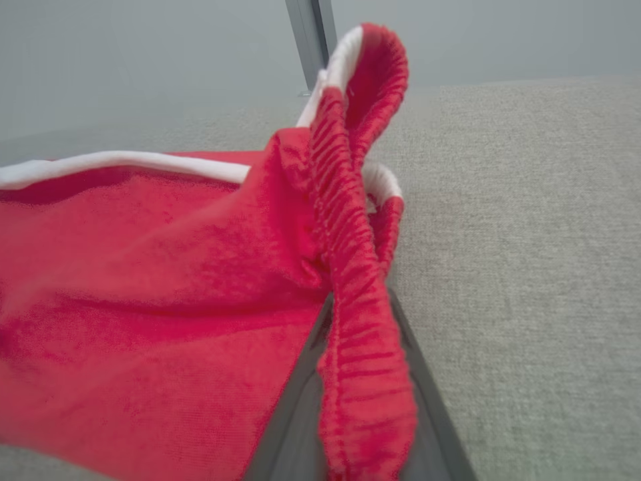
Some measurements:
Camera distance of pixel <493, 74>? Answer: 52.2 cm
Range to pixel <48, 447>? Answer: 10.7 cm
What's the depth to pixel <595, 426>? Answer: 7.8 cm
